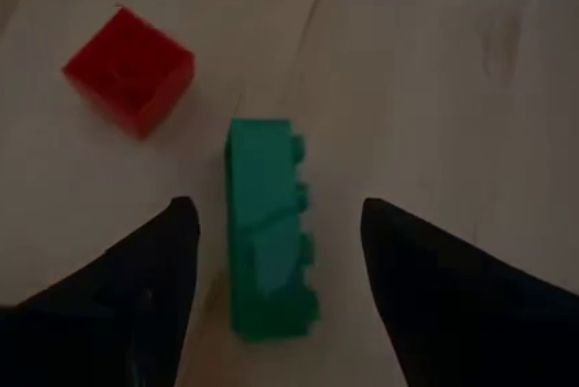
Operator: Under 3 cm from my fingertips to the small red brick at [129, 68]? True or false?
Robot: false
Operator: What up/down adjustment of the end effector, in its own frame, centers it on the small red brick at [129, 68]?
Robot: up: 2.9 cm
